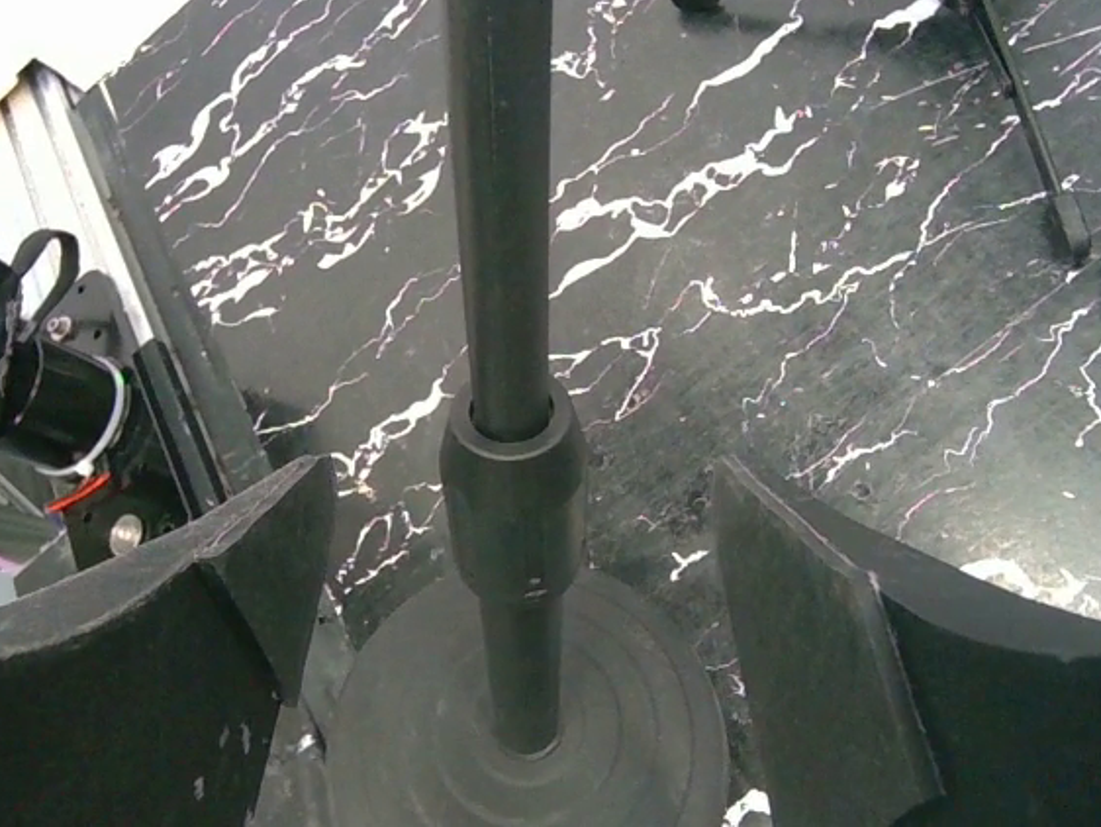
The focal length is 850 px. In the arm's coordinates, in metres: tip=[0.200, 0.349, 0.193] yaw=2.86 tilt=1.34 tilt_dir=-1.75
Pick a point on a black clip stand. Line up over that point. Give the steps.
Black clip stand: pixel (527, 714)
Spot straight below the gripper: (521, 474)
Gap right in the picture ≈ -0.027 m
Gap up in the picture ≈ -0.035 m
Picture right, in the arm's axes = (cos(yaw), sin(yaw)) = (cos(2.86), sin(2.86)) = (-0.961, 0.278)
Picture up, in the arm's axes = (-sin(yaw), cos(yaw)) = (-0.278, -0.961)
Move = gap right × picture right + gap up × picture up = -0.027 × (-0.961, 0.278) + (-0.035) × (-0.278, -0.961) = (0.036, 0.026) m
Target = tip + move = (0.200, 0.349) + (0.036, 0.026) = (0.236, 0.375) m
Distance to move = √(0.036² + 0.026²) = 0.044 m
Lined up already (within 0.02 m)? 0.044 ≥ 0.02, so no
